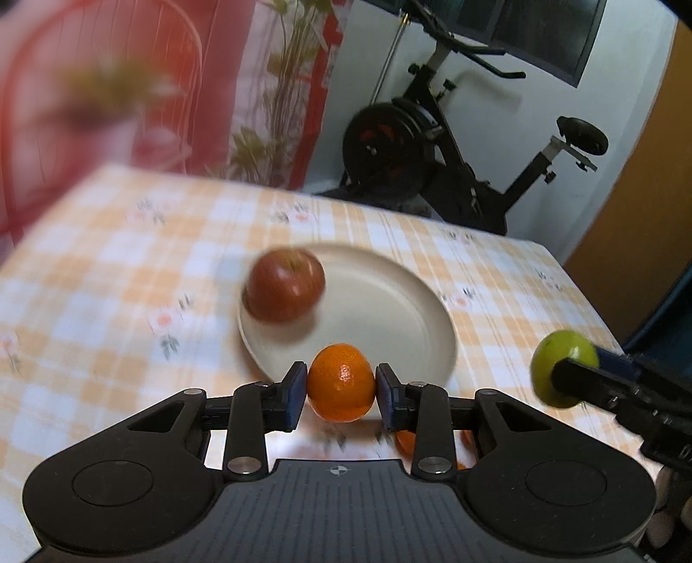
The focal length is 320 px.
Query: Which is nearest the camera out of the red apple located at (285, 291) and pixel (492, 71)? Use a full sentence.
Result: Between the red apple located at (285, 291) and pixel (492, 71), the one closer to the camera is the red apple located at (285, 291).
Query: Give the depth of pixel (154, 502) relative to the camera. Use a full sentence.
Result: Seen from the camera, pixel (154, 502) lies at a depth of 43 mm.
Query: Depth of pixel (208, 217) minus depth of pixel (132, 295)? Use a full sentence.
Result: Pixel (208, 217) is more remote from the camera than pixel (132, 295) by 114 mm.
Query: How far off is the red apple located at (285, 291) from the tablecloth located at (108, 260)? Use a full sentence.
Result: The segment joining the tablecloth located at (108, 260) and the red apple located at (285, 291) has a length of 206 mm.
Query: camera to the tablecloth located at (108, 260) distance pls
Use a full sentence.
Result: In camera coordinates, the tablecloth located at (108, 260) has a depth of 275 mm.
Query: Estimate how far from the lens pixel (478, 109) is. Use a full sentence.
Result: Judging by eye, pixel (478, 109) is 1210 mm from the camera.
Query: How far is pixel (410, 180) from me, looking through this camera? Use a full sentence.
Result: Relative to the camera, pixel (410, 180) sits at a depth of 1307 mm.
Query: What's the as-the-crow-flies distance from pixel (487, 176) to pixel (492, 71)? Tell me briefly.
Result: The straight-line distance between pixel (487, 176) and pixel (492, 71) is 501 mm.
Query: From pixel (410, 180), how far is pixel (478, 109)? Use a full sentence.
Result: The direct distance between pixel (410, 180) and pixel (478, 109) works out to 500 mm.
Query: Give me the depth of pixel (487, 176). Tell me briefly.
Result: From the lens, pixel (487, 176) is about 1316 mm away.
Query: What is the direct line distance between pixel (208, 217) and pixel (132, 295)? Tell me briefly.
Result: The distance of pixel (208, 217) from pixel (132, 295) is about 151 mm.
